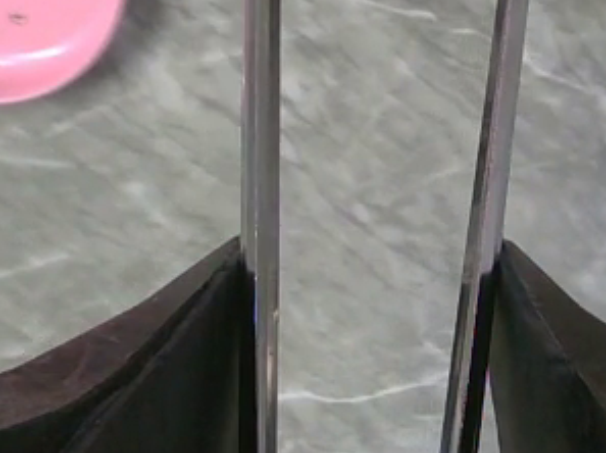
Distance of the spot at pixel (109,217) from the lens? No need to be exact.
Around 34 centimetres.

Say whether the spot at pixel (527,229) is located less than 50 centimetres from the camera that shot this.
Yes.

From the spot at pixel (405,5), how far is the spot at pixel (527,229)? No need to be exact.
Around 10 centimetres.

